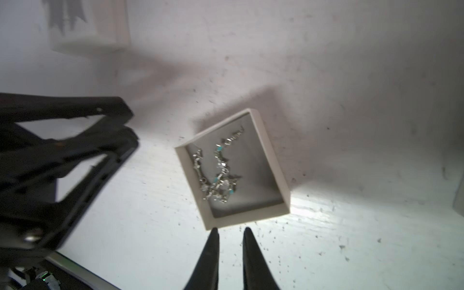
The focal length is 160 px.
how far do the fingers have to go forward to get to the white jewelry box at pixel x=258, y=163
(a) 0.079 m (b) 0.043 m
(b) 0.043 m
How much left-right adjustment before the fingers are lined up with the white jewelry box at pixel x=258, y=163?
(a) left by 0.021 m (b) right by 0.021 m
(b) right by 0.021 m
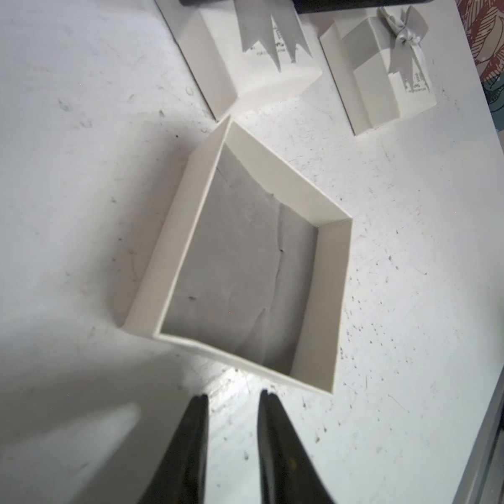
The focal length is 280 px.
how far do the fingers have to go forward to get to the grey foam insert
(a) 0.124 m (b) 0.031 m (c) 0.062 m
(b) 0.031 m
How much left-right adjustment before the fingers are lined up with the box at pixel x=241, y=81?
Right by 0.004 m.
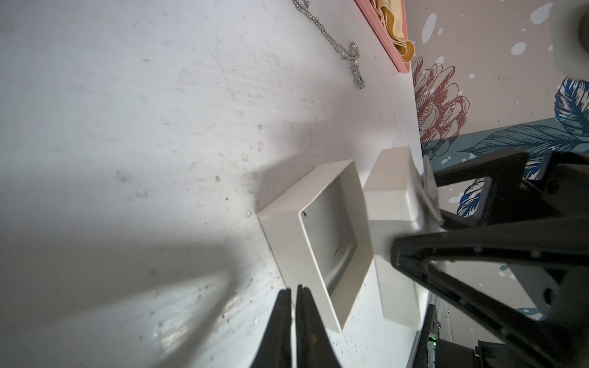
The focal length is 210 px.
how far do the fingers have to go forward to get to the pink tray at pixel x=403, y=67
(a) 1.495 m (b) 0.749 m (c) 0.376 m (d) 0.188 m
(c) 0.376 m
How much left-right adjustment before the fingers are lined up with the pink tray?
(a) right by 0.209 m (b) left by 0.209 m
(a) right by 0.209 m
